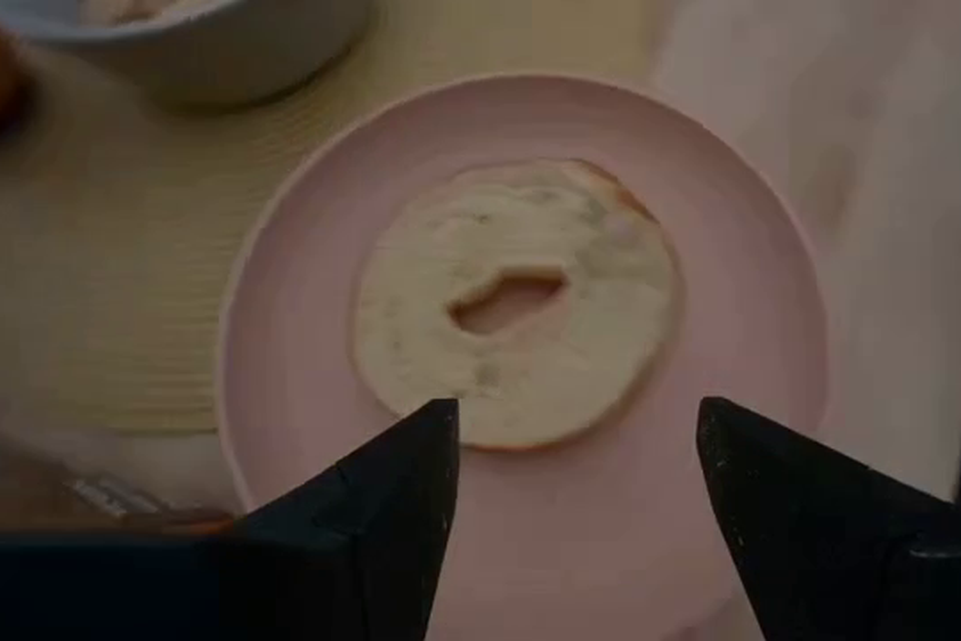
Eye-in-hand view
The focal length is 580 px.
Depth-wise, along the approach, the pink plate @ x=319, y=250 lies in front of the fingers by 11.1 cm.
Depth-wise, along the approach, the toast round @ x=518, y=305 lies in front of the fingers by 9.2 cm.
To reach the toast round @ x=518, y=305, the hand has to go left.
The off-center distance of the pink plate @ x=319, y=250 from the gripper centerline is 9.0 cm left.
